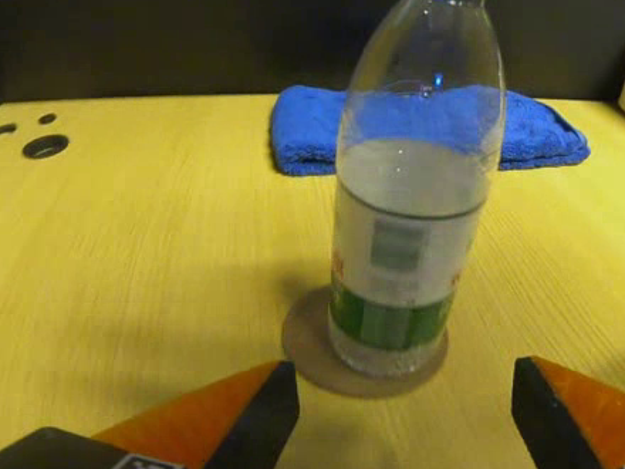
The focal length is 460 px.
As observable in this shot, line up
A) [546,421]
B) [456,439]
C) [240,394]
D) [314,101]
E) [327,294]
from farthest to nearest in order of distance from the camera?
1. [314,101]
2. [327,294]
3. [456,439]
4. [240,394]
5. [546,421]

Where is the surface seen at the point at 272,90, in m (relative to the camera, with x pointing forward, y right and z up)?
(0.479, -0.049, 0.178)

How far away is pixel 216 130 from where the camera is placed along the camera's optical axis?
438mm

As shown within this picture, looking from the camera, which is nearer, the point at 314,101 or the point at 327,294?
the point at 327,294

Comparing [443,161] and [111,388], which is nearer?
[443,161]

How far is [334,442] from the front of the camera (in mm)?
211

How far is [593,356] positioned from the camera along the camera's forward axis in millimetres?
237

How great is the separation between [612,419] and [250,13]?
45.6 cm

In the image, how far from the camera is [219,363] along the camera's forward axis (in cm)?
24.9

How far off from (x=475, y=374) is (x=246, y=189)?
0.773 ft

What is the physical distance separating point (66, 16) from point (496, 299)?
49.0 cm

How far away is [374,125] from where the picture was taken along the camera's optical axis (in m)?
0.14

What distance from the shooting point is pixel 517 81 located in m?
0.49

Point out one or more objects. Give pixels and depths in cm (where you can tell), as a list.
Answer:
- blue towel (308,134): 38.2 cm
- uncapped water bottle (409,198)

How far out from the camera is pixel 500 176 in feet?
1.28

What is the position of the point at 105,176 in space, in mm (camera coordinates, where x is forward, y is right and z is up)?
(380, -189, 50)

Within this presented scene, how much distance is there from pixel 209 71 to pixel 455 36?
0.39 m

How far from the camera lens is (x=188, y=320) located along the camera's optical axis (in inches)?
10.70
